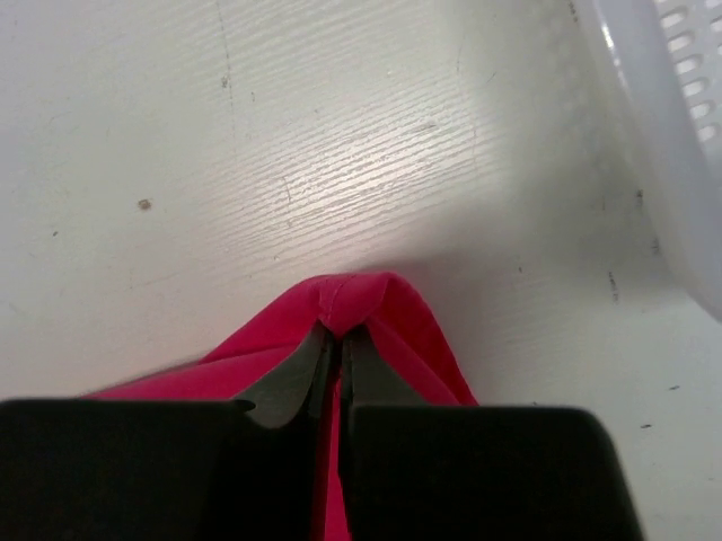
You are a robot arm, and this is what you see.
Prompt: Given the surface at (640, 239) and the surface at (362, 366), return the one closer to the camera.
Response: The surface at (362, 366).

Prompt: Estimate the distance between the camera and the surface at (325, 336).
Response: 120 millimetres.

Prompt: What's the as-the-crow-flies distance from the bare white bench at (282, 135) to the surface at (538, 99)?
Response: 115 millimetres.

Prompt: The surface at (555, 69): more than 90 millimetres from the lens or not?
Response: Yes.

